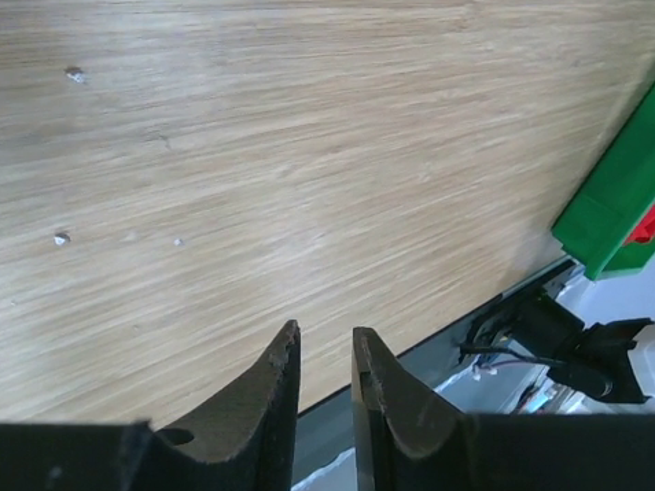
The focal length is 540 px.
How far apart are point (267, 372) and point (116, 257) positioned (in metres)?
0.115

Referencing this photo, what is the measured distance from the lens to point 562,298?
721 millimetres

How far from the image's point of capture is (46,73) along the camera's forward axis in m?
0.144

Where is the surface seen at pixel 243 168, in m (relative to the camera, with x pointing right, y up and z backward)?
(-0.032, 0.030, -0.211)

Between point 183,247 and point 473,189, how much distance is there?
0.212 metres

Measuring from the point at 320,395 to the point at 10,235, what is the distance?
0.271 m

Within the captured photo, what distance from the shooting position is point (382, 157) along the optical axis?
0.267 m

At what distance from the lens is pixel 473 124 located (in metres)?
0.305

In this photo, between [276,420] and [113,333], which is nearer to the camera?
[276,420]

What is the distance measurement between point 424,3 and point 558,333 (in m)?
0.426

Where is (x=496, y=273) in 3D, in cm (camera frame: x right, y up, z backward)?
(15.6, -2.6, -49.4)

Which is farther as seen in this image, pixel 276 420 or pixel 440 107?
pixel 440 107

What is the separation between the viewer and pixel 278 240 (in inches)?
9.91

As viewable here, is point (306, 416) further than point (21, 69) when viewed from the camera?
Yes

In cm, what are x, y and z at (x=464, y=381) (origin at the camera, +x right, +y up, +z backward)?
(16.7, -16.6, -64.6)

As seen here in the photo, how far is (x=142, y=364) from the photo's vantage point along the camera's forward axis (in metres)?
0.240

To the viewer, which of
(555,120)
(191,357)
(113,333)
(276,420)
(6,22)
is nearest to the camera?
(276,420)

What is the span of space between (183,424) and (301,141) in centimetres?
16.2

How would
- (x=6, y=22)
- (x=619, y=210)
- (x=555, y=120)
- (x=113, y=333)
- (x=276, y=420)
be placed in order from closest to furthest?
(x=276, y=420) < (x=6, y=22) < (x=113, y=333) < (x=555, y=120) < (x=619, y=210)

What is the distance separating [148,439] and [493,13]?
0.270 metres

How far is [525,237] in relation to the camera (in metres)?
0.487

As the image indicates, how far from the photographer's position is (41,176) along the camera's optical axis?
160 mm

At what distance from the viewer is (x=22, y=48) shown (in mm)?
138
